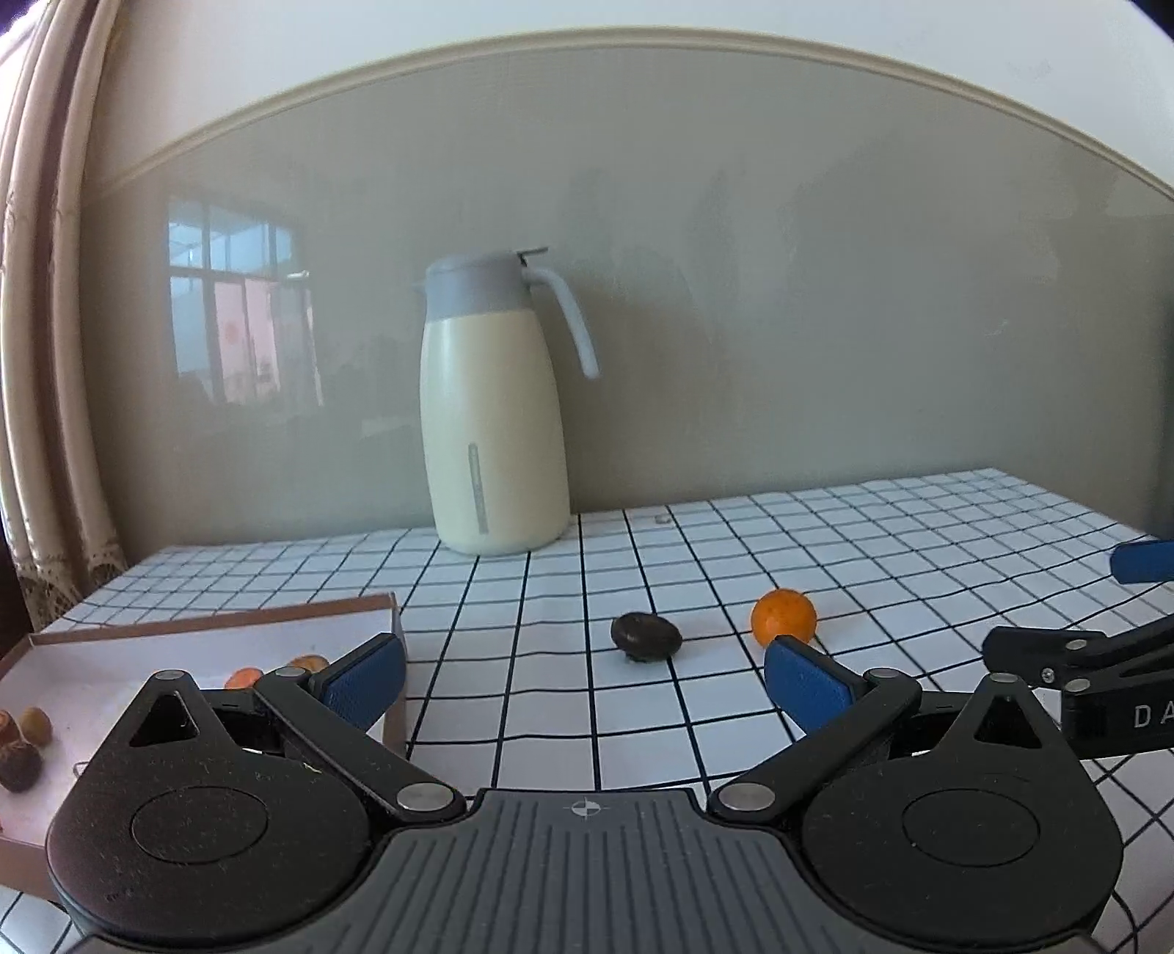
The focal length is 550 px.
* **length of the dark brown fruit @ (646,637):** 4.1 cm
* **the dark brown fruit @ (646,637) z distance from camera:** 30.5 cm
